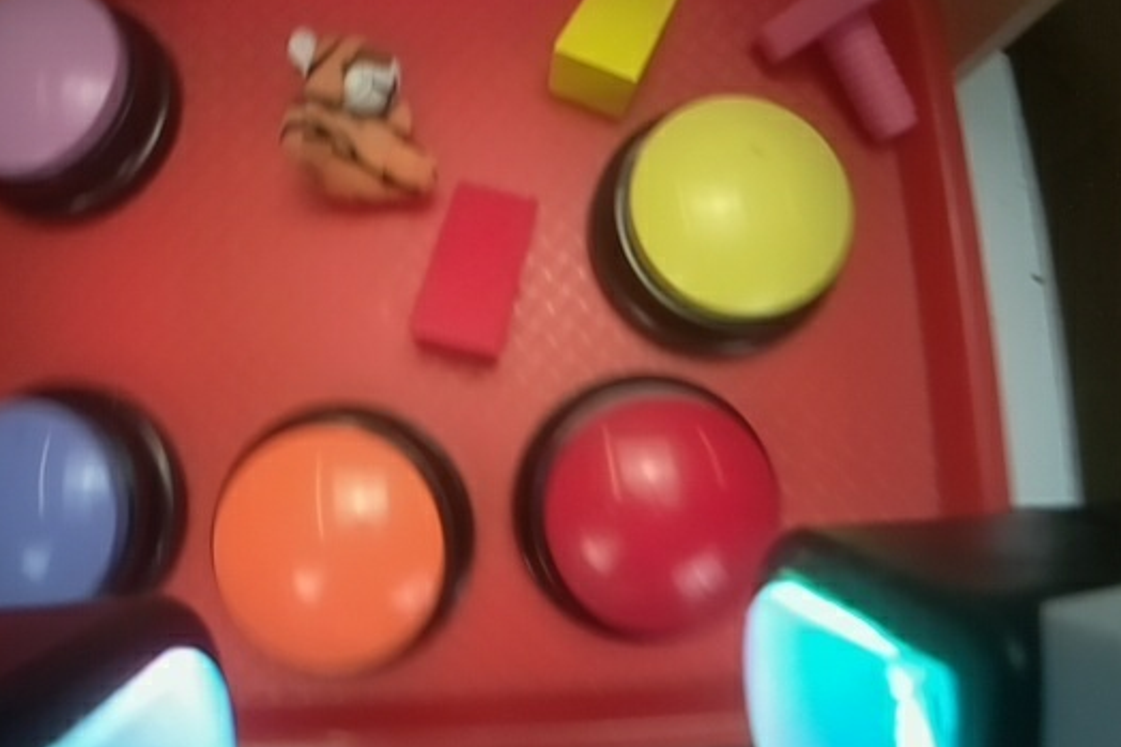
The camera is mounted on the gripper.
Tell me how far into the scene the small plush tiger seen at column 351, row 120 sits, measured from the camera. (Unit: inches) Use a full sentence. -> Relative to the camera, the small plush tiger seen at column 351, row 120 sits at a depth of 8.9 inches.
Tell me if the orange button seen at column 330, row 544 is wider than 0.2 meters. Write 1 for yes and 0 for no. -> 0
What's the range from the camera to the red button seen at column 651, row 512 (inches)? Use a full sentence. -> The camera is separated from the red button seen at column 651, row 512 by 8.3 inches.
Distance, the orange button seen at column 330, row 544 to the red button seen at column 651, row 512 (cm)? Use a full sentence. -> Going straight from the orange button seen at column 330, row 544 to the red button seen at column 651, row 512 covers 9.7 centimeters.
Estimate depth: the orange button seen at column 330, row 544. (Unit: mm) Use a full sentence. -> The orange button seen at column 330, row 544 lies at roughly 212 millimeters from the camera.
